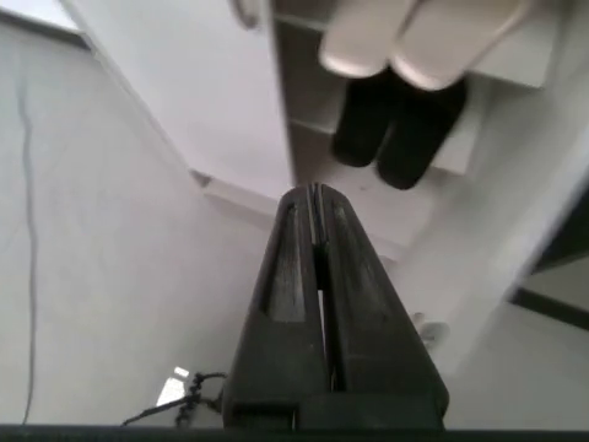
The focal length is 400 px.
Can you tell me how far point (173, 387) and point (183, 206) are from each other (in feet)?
1.513

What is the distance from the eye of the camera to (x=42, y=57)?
1204mm

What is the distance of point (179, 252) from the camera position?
105.5 centimetres

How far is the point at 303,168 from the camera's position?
90.5cm

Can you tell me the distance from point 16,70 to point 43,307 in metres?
0.744

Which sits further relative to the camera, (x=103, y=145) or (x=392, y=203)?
(x=103, y=145)

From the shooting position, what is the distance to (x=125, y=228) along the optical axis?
3.490 feet

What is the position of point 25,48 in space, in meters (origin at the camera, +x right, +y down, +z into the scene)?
(-0.845, -0.541, 1.215)

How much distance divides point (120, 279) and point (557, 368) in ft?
3.589

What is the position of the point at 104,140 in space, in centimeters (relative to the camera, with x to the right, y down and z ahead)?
(-54.9, -23.2, 113.3)

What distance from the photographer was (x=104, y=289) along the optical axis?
1063 millimetres

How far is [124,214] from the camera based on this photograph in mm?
1069

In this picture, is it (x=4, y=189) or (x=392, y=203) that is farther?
(x=4, y=189)

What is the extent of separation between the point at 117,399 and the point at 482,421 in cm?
88.4

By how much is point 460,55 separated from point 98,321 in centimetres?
103.4

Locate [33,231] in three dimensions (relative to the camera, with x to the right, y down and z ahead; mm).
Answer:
(-742, 29, 1107)

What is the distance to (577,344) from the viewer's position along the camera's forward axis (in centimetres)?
92.9

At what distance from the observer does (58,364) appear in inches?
40.73

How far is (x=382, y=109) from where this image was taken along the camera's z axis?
652mm

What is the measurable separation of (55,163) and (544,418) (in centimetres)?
141.0
